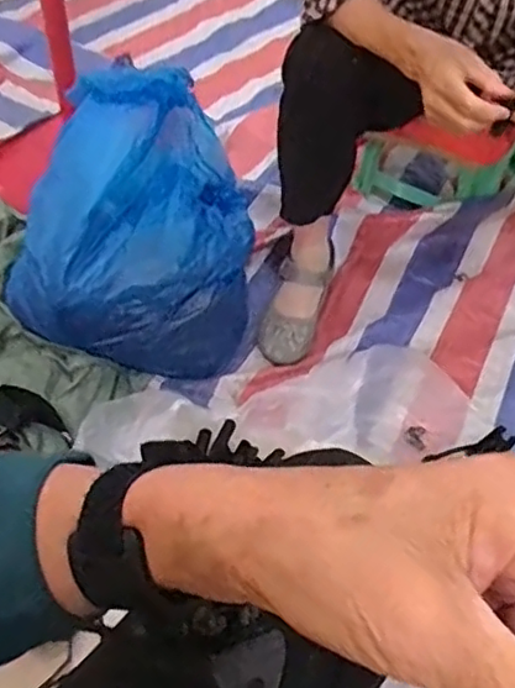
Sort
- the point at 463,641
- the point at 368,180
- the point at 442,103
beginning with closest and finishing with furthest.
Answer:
the point at 463,641
the point at 442,103
the point at 368,180

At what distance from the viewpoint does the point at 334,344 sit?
3.732ft

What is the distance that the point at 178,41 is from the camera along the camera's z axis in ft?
6.095

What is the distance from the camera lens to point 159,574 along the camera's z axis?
0.769ft

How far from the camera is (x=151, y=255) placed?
0.999 meters

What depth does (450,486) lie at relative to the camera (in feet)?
0.603

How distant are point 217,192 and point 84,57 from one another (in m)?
0.927

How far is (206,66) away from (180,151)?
2.509 feet

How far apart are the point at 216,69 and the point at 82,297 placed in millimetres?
952

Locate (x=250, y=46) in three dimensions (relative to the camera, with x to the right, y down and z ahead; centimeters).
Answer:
(-1.9, -73.8, 182.4)

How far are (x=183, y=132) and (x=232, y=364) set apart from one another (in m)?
0.362

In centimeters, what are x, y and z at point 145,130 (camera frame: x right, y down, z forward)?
(-15.8, -30.0, 103.0)

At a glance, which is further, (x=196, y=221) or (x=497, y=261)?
(x=497, y=261)

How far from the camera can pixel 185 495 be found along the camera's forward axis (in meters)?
0.222

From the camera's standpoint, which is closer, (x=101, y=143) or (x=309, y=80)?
(x=309, y=80)

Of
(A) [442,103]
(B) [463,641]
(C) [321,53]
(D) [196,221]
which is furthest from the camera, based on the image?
(D) [196,221]

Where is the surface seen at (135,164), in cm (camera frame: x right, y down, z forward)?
(-17.4, -25.4, 104.0)

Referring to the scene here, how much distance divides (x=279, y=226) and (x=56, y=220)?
394mm

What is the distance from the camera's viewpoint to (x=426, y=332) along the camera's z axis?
1.168 meters

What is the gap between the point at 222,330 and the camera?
1.120 m

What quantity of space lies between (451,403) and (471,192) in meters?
0.409

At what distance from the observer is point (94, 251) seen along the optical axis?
1.018 meters

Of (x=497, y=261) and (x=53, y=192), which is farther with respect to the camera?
(x=497, y=261)
